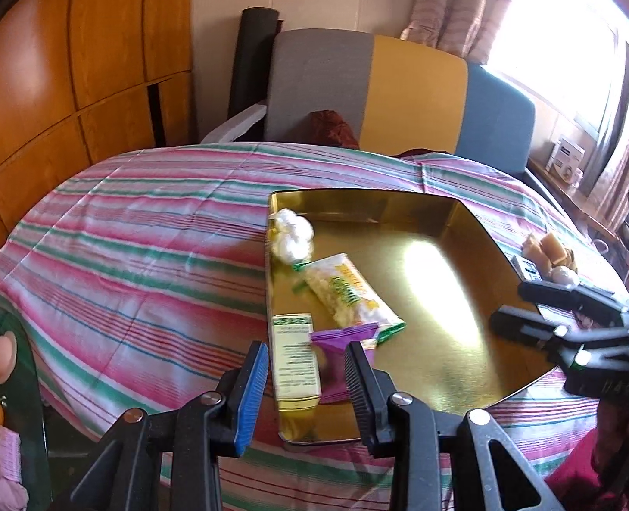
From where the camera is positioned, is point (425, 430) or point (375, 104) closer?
point (425, 430)

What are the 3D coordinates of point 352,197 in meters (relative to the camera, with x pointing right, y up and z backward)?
(0.049, 0.077, -0.340)

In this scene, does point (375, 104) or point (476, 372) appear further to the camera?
point (375, 104)

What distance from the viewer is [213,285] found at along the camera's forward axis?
269 mm

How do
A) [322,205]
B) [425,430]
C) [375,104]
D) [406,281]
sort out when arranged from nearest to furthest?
[425,430], [406,281], [322,205], [375,104]

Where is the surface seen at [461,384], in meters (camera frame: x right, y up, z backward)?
(0.142, -0.120, -0.204)

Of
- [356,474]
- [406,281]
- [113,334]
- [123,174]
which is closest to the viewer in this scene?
[356,474]

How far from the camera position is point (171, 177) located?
1.440 feet

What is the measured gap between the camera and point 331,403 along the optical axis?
181 mm

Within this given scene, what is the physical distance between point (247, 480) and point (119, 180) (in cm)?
58.1

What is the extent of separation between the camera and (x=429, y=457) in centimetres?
4.6

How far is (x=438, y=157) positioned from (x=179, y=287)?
59.8cm

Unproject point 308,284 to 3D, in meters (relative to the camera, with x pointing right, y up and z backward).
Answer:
(-0.006, -0.029, -0.263)

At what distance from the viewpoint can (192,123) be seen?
1.164m

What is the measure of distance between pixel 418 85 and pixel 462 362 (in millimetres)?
957

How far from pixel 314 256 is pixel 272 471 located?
22.8 cm

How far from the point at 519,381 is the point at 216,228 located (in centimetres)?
41.7

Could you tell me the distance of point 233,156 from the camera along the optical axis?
1.645 feet

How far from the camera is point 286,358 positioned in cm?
18.4

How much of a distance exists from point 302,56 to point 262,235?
2.846 feet

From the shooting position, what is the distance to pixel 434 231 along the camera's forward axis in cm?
36.8

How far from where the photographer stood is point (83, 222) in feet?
1.106

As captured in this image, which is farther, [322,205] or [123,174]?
[123,174]
